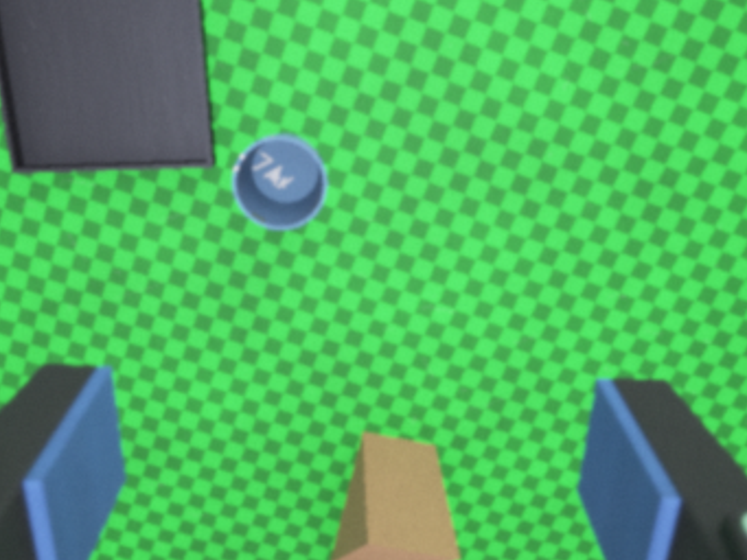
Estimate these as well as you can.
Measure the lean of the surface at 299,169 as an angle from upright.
around 90 degrees
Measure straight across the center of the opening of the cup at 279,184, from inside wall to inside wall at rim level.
around 44 mm
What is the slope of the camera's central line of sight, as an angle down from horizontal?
around 71 degrees
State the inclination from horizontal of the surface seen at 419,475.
around 90 degrees
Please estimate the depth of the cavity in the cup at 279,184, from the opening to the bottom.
around 38 mm
